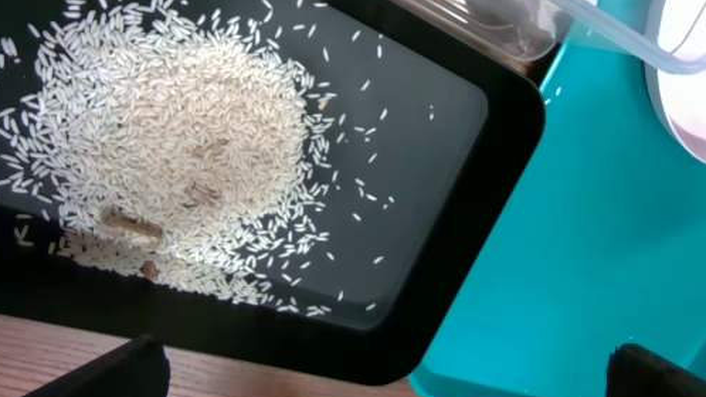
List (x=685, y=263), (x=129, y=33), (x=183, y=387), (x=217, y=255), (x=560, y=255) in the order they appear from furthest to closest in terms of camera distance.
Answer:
(x=685, y=263), (x=560, y=255), (x=183, y=387), (x=217, y=255), (x=129, y=33)

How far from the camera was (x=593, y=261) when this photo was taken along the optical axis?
0.320 metres

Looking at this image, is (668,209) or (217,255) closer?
(217,255)

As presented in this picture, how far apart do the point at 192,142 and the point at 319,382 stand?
0.575 ft

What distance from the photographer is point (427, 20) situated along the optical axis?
0.705ft

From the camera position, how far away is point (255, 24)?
0.729 feet

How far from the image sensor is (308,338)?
10.85 inches

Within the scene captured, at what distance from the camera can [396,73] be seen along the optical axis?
244mm

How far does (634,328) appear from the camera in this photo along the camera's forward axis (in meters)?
0.354

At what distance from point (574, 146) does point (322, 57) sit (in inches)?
6.67

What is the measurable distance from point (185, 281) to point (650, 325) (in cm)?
35.5

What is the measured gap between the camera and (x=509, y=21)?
24.1cm

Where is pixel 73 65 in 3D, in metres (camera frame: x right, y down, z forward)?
(-0.123, -0.059, 0.212)

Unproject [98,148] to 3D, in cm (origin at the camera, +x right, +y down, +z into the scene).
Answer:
(-11.9, -2.4, 22.5)

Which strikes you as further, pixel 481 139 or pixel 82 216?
pixel 481 139

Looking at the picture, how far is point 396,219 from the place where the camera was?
27.4cm

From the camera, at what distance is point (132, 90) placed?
0.720 ft

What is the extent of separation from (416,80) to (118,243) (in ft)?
0.577

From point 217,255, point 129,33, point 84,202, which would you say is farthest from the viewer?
point 217,255

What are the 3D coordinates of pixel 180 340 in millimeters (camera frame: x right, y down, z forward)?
(-85, 71, 235)

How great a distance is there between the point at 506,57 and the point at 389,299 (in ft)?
0.532

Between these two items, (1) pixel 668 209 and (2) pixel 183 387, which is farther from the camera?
(1) pixel 668 209

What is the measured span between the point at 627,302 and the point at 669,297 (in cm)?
4.3
